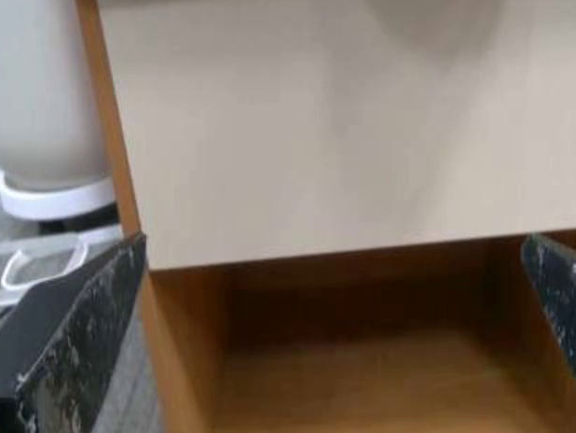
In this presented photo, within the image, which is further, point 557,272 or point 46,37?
point 46,37

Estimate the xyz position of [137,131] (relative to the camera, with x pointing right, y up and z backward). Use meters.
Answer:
(-0.091, 0.039, -0.278)

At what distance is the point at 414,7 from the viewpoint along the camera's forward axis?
9.92 inches

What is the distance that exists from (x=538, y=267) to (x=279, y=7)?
7.22 inches

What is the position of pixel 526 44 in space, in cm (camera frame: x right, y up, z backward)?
(13.6, 7.3, -25.7)

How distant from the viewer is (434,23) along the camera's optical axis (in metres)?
0.255

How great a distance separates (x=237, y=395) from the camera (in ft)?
1.684

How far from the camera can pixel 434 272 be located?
660 mm

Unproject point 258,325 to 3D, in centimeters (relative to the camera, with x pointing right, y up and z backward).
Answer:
(-3.9, -11.0, -60.5)

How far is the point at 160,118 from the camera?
0.275 metres

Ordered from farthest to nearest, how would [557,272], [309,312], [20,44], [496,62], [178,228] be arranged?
[20,44], [309,312], [178,228], [496,62], [557,272]

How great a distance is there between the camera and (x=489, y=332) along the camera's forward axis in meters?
0.554

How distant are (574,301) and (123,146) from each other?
252 mm

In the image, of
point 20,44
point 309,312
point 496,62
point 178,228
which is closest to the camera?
point 496,62

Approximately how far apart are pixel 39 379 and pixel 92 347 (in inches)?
0.73

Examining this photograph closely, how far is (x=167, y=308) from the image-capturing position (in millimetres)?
349

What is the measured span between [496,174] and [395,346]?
302 mm

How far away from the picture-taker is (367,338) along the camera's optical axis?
1.853 feet

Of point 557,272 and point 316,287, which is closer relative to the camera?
point 557,272

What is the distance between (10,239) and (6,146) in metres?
0.213

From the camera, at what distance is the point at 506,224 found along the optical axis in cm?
29.6

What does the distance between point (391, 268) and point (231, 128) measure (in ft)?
1.429

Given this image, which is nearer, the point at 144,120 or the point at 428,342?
the point at 144,120
